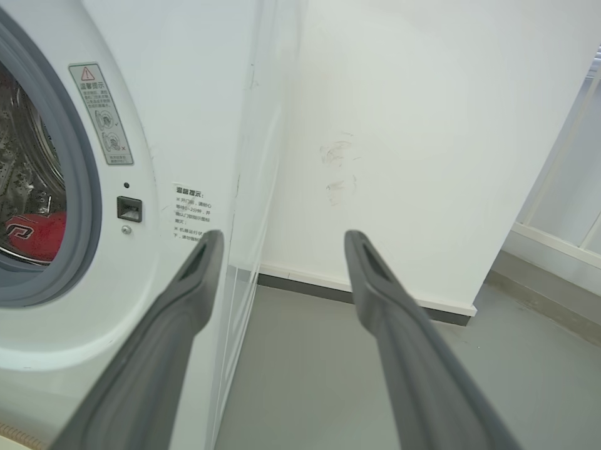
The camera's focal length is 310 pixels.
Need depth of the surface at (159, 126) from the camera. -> About 8.8 inches.
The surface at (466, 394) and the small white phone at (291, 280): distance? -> I don't see any small white phone in this image.
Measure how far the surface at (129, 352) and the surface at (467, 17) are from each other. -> About 36.7 inches.
